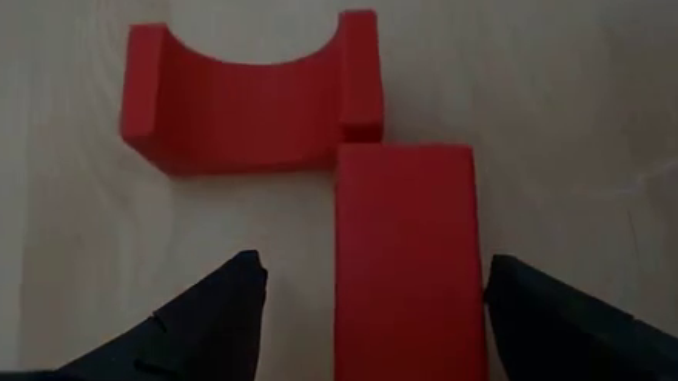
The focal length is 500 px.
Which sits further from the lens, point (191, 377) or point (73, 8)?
Point (73, 8)
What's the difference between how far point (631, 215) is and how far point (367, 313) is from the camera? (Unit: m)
0.038 metres
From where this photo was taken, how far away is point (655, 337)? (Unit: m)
0.071 metres
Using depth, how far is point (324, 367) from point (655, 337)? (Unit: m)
0.076 metres
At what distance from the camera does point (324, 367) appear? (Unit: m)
0.125 metres
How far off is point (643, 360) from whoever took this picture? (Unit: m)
0.064 metres
